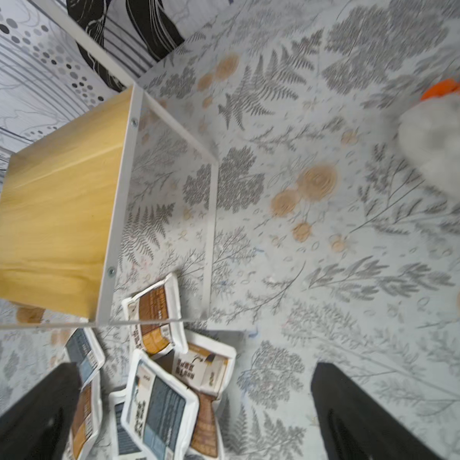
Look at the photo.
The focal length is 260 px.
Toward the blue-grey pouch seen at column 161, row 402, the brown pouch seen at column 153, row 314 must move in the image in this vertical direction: down.
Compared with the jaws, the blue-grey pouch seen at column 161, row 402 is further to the left in the image.
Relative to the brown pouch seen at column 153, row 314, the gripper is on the right.
